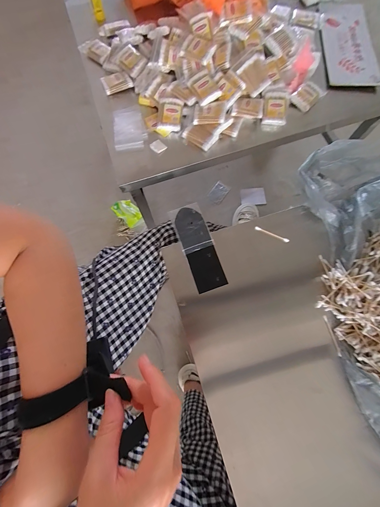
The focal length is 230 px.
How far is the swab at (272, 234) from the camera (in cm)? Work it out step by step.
Opposite edges: (254, 227), (289, 242)
True span ≈ 7.7 cm
Apparent span = √((289 - 254)² + (242 - 227)²) = 38 px
Depth = focal length × true span / apparent span = 230 × 7.7 / 38 = 46.6 cm
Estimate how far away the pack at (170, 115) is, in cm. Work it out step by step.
Opposite edges: (170, 97), (170, 132)
True span ≈ 8.4 cm
Apparent span = 132 - 97 = 35 px
Depth = focal length × true span / apparent span = 230 × 8.4 / 35 = 55.2 cm
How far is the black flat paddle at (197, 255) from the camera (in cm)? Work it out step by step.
Opposite edges: (183, 207), (214, 289)
True span ≈ 17.6 cm
Apparent span = √((214 - 183)² + (289 - 207)²) = 88 px
Depth = focal length × true span / apparent span = 230 × 17.6 / 88 = 46.0 cm
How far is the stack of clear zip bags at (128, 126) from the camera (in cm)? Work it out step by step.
Opposite edges: (130, 107), (130, 150)
True span ≈ 10.4 cm
Apparent span = 150 - 107 = 43 px
Depth = focal length × true span / apparent span = 230 × 10.4 / 43 = 55.6 cm
